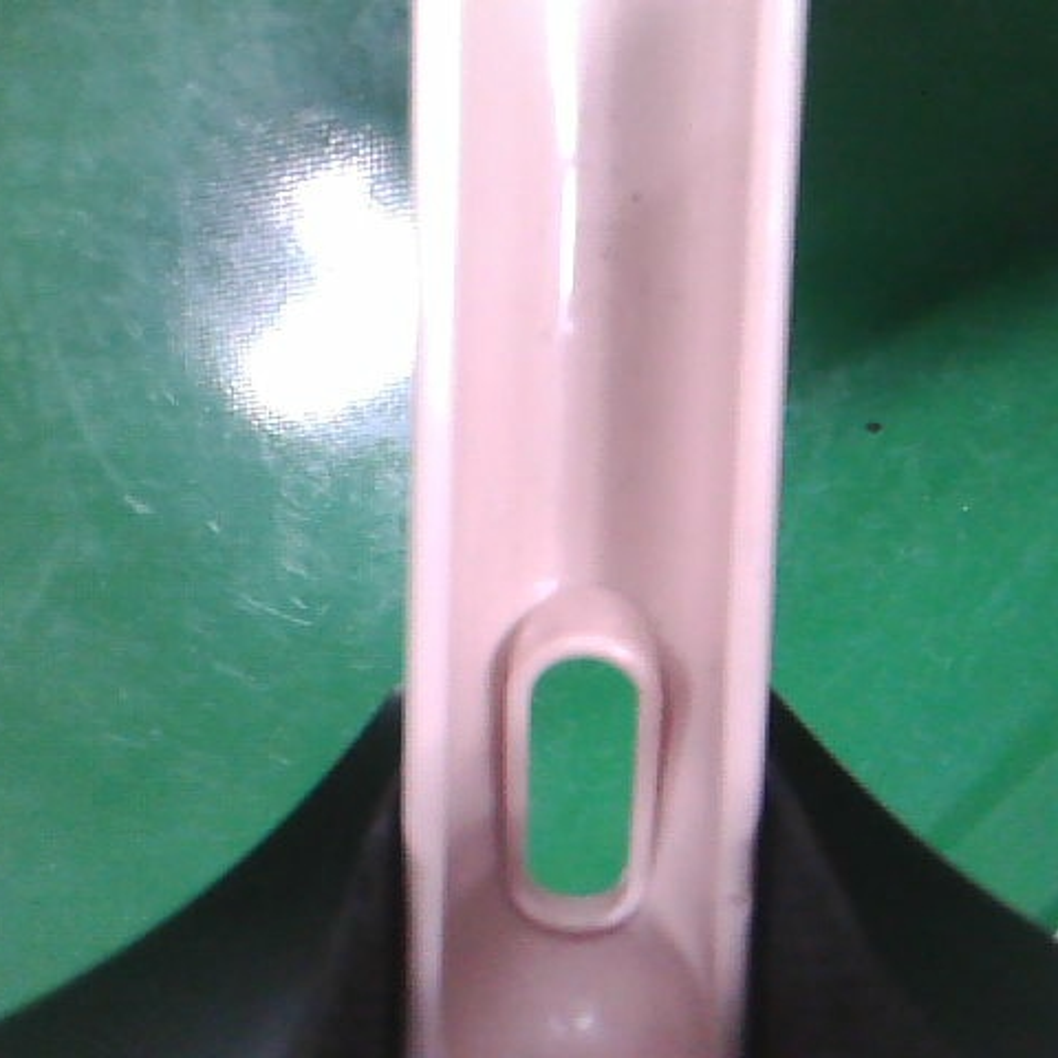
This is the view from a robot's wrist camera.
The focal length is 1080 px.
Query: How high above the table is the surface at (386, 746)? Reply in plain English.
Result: Its height is 4 inches.
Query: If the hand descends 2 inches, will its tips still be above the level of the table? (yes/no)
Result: yes
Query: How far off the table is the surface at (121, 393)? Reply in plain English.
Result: Its height is 0 inches.
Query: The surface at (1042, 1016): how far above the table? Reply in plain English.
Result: It's 5 inches up.
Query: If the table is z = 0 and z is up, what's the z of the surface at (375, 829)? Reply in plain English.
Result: It's 4 inches up.
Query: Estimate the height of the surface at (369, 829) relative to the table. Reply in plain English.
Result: It's 5 inches up.
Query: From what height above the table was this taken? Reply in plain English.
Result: It's 7 inches up.
